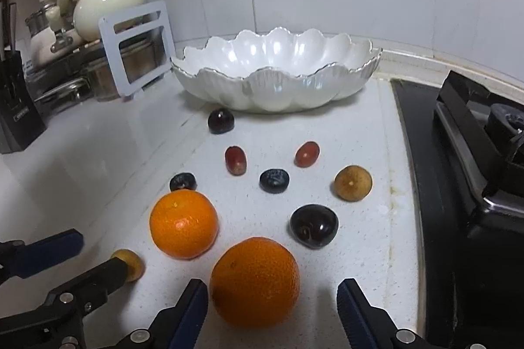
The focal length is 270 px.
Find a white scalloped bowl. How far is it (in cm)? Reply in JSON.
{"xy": [276, 71], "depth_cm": 21.6}
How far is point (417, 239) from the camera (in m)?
0.17
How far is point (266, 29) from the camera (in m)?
0.43
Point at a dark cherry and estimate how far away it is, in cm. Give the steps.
Position in the image: (312, 223)
Edge pixels: (292, 214), (335, 235)
Apparent size = √((335 - 292)² + (235 - 214)²) = 48 px
True size ≈ 2.9 cm
Distance from the camera = focal length · true size / apparent size = 270 · 2.9 / 48 = 16.3 cm
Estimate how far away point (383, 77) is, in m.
0.39
